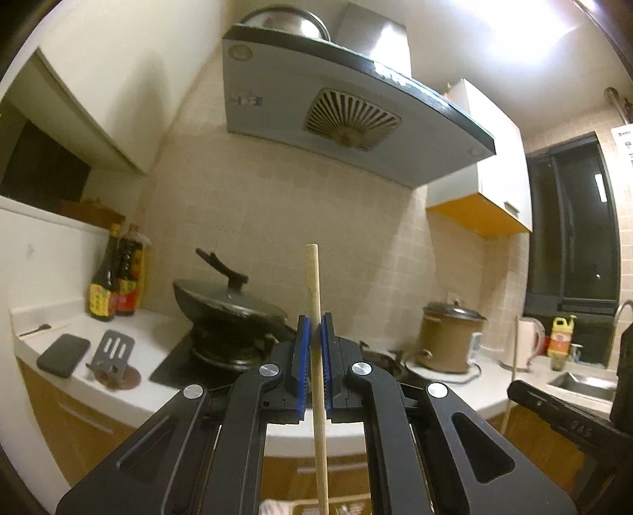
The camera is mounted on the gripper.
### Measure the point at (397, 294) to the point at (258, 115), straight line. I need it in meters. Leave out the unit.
0.91

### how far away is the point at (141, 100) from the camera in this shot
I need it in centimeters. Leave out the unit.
48

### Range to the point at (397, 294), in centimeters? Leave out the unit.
102

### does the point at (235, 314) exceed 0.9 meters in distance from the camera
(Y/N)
N

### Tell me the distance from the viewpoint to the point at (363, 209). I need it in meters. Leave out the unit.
0.98

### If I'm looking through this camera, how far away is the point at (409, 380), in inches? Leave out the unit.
24

